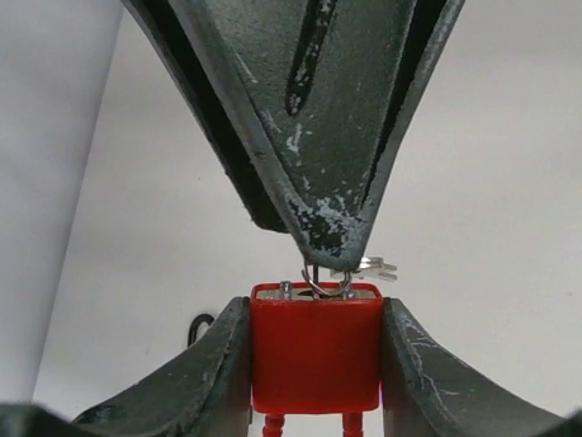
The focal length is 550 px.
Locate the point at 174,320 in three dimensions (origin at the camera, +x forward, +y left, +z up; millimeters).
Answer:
(571, 120, -106)

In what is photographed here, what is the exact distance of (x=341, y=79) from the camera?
0.347 feet

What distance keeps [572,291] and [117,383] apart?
47.4 cm

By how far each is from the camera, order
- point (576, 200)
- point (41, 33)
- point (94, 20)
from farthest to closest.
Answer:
point (94, 20), point (41, 33), point (576, 200)

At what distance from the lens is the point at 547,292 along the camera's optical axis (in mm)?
375

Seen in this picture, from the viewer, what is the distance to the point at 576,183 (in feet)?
1.232

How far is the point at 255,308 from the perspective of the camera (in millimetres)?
133

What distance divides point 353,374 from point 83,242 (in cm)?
60.4

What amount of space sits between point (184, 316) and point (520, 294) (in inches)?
13.09

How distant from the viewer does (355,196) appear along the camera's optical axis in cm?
11.2

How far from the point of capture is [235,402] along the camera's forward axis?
0.097 m

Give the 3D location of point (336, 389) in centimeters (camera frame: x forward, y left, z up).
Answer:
(13.5, -1.2, -4.3)

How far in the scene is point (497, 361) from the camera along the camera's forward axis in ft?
1.266

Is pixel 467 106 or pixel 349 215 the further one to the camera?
pixel 467 106

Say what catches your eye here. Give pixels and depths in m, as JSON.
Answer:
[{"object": "red padlock", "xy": [315, 356], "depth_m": 0.133}]

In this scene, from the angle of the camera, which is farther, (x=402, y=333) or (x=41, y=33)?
(x=41, y=33)

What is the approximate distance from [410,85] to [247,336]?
2.49 inches

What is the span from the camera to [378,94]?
109mm
